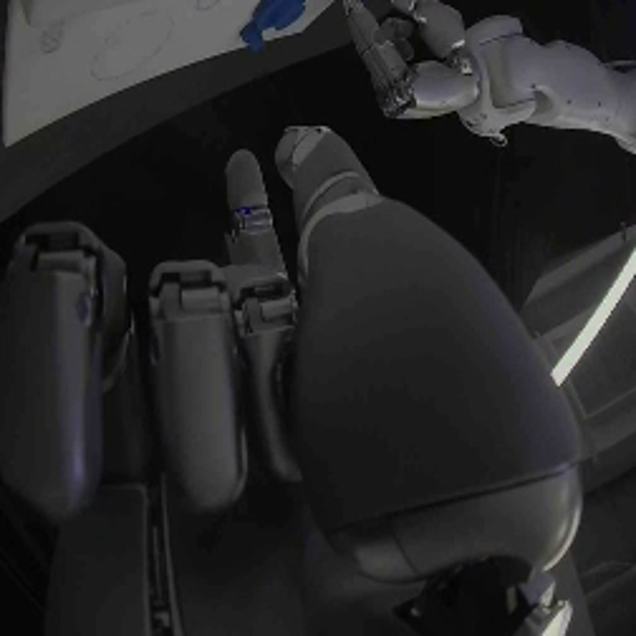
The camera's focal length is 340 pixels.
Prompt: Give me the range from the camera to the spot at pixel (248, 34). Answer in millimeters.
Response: The spot at pixel (248, 34) sits about 266 millimeters away.

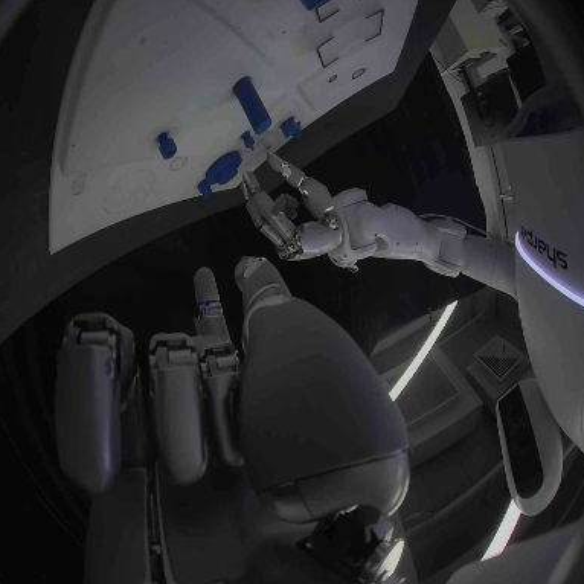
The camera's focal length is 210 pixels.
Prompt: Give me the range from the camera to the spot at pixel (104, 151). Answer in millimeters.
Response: The spot at pixel (104, 151) sits about 85 millimeters away.

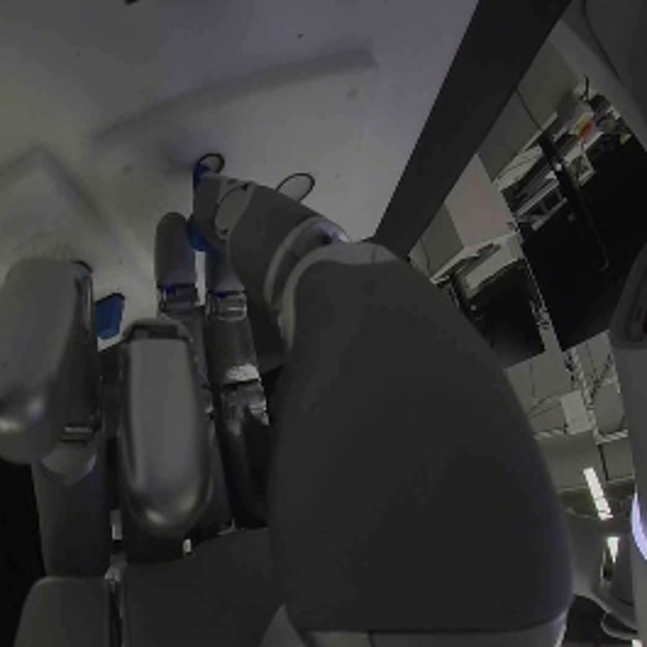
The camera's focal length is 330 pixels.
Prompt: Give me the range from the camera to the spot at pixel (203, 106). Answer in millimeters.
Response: The spot at pixel (203, 106) sits about 98 millimeters away.

